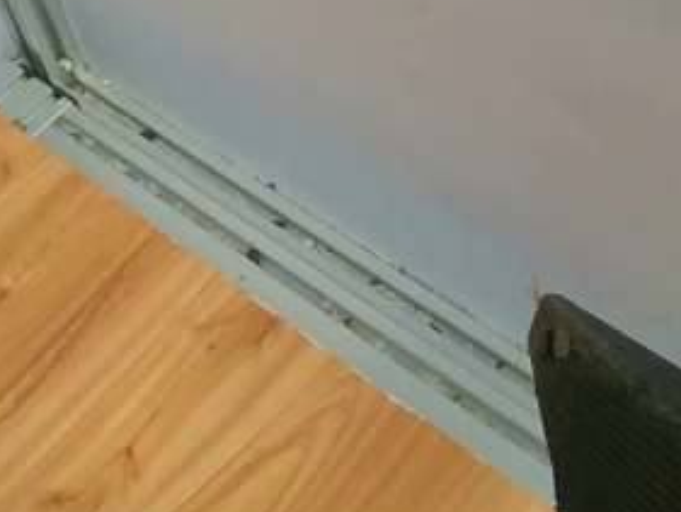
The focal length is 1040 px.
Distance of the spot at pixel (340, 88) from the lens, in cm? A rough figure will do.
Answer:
~50 centimetres
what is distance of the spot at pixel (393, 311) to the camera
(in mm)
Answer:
~575 millimetres
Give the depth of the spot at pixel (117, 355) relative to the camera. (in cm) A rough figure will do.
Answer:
~53 centimetres
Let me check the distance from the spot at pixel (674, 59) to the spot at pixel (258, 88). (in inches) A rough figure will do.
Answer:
~10 inches
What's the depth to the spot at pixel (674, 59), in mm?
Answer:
~345 millimetres
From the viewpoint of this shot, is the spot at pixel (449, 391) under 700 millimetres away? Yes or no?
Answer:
Yes
